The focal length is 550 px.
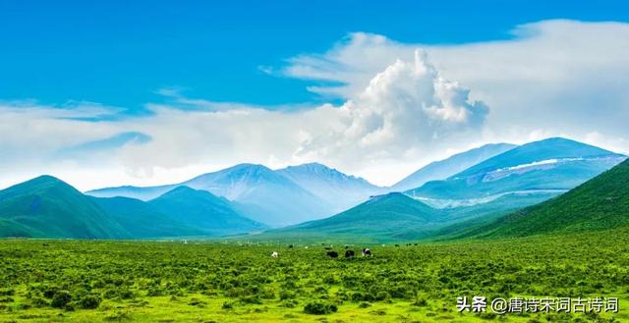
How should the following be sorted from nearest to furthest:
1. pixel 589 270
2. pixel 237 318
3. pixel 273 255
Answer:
1. pixel 237 318
2. pixel 589 270
3. pixel 273 255

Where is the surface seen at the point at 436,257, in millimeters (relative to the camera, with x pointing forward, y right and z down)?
(69750, 15517, 12214)

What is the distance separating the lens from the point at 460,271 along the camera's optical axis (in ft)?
159

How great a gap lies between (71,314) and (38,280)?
53.5 ft

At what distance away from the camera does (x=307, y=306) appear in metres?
29.9

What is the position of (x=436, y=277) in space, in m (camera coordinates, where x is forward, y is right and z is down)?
(44.94, 10.00, 9.48)

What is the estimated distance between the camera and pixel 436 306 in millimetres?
31594

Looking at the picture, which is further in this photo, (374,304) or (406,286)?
(406,286)

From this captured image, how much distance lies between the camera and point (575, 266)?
5059 centimetres

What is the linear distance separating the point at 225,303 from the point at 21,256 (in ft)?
144

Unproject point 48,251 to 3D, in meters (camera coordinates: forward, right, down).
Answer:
(72.81, -35.19, 11.97)

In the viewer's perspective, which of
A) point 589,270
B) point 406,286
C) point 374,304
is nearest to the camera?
point 374,304

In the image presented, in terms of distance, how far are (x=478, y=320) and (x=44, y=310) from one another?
73.8 feet

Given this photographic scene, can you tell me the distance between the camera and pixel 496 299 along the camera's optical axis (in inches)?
1283

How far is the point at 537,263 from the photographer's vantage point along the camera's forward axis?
55938 mm

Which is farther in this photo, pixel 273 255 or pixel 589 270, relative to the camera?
pixel 273 255

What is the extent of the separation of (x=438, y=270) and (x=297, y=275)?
522 inches

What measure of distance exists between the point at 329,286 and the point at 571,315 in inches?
686

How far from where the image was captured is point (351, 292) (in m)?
37.1

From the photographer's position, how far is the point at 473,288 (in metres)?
38.6

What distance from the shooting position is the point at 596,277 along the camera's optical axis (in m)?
41.6

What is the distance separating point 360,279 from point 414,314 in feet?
48.6

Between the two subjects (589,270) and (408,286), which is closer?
(408,286)
